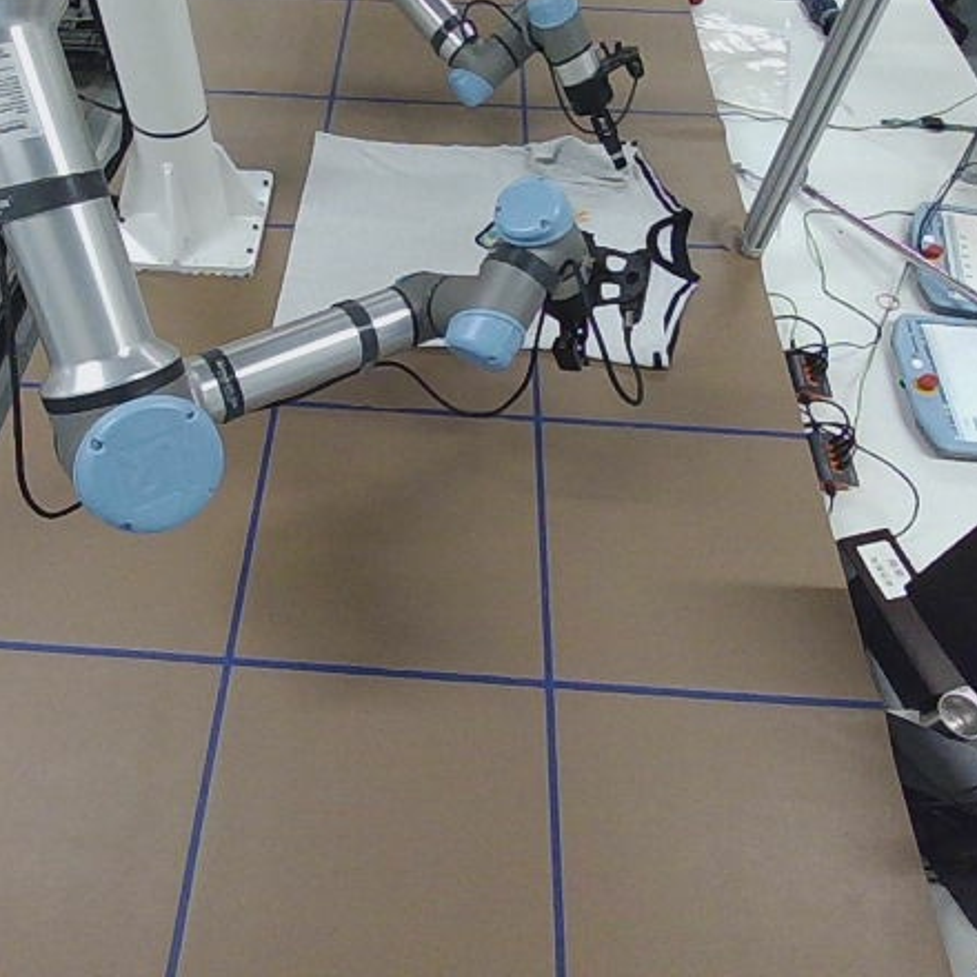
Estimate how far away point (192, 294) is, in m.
1.389
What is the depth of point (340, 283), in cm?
141.7
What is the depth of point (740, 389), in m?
1.272
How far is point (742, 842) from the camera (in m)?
0.908
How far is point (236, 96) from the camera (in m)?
1.712
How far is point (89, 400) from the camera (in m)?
0.625
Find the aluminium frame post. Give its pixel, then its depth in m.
(855, 45), 1.117 m
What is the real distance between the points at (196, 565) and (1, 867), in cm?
39.6
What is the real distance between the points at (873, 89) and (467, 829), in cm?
192.5
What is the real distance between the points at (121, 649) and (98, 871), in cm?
24.8
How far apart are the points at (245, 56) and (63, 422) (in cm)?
140.9
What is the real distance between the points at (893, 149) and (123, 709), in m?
1.892
